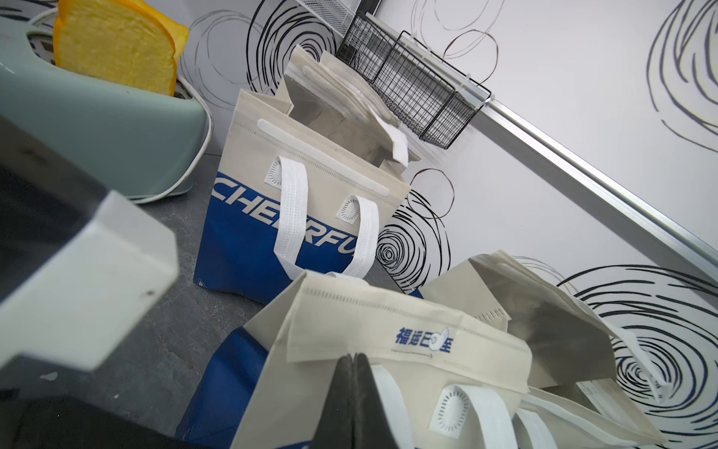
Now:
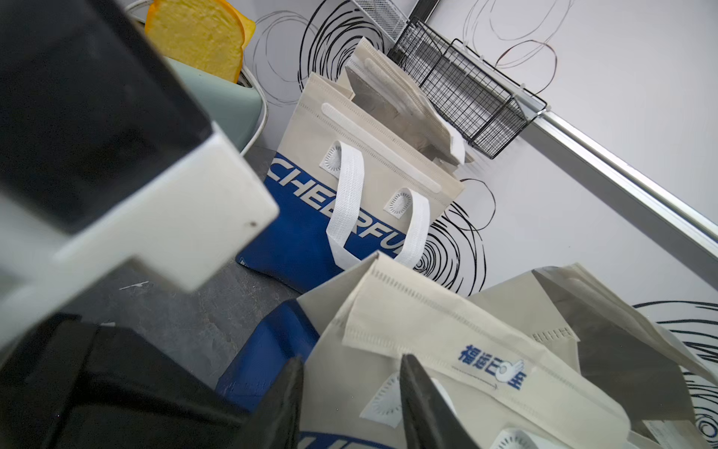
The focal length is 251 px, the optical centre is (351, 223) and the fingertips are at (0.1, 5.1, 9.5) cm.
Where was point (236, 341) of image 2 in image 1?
[200, 367]
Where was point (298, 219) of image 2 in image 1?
[250, 235]
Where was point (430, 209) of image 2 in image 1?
[380, 213]
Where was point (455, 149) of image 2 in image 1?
[397, 153]
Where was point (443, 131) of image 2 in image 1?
[386, 135]
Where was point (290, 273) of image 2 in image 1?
[251, 288]
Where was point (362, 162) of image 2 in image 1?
[305, 176]
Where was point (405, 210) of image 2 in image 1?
[357, 215]
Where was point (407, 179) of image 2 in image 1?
[354, 186]
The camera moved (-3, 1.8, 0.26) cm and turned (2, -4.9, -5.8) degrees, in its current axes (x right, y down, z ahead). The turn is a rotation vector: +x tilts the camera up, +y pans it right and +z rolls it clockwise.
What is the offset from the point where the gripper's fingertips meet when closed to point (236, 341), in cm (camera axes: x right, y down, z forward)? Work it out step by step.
In image 1: (200, 367)
Lens distortion: small
Without the rotation = (200, 367) rotated by (-2, 4.9, 5.8) degrees = (212, 357)
Shift in x = 212 - 236 = -24 px
Pixels from centre = 212 - 351 = -139 px
Depth = (focal length * move right - pixels from centre * move ahead) / shift = (251 * (-3) - (-139) * 0.26) / (-24) = (-753 - (-36.14)) / (-24) = -716.86 / (-24) = 29.9 cm
Right of the camera ~ -13.7 cm
Down from the camera ~ 13.1 cm
From the fingertips = (right, down, depth) - fingertips = (-13.7, 13.1, 29.9) - (0.1, 5.1, 9.5) = (-13.8, 8.0, 20.4) cm
Between the fingers? no
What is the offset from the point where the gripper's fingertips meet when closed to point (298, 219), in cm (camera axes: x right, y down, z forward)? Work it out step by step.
In image 1: (250, 235)
Lens distortion: small
Without the rotation = (250, 235) rotated by (-2, 4.9, 5.8) degrees = (273, 234)
Shift in x = 273 - 298 = -25 px
Pixels from centre = 273 - 351 = -78 px
Depth = (focal length * move right - pixels from centre * move ahead) / shift = (251 * (-3) - (-78) * 0.26) / (-25) = (-753 - (-20.28)) / (-25) = -732.72 / (-25) = 29.3 cm
Right of the camera = (x - centre x) * depth / focal length = (298 - 351) * 29.3 / 251 = -6.2 cm
Down from the camera = (y - centre y) * depth / focal length = (219 - 223) * 29.3 / 251 = -0.5 cm
From the fingertips = (right, down, depth) - fingertips = (-6.2, -0.5, 29.3) - (0.1, 5.1, 9.5) = (-6.3, -5.6, 19.8) cm
Between the fingers? no
